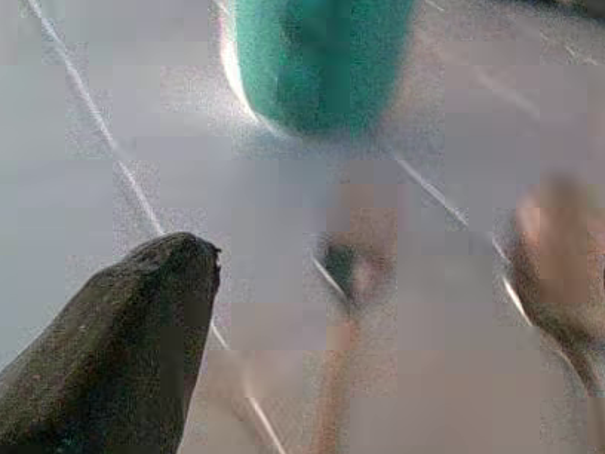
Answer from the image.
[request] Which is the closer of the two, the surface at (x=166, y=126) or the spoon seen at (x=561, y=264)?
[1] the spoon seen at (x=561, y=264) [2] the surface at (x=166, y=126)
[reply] [1]
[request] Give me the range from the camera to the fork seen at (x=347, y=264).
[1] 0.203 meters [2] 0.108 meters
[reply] [1]
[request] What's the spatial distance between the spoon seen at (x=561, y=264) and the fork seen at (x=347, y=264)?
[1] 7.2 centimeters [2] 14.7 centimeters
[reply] [1]
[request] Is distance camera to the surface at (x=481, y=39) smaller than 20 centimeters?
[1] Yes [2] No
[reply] [2]
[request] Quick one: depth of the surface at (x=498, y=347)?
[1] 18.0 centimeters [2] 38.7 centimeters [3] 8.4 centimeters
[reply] [1]
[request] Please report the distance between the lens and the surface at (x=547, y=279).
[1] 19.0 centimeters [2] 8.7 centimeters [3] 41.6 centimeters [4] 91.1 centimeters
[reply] [1]
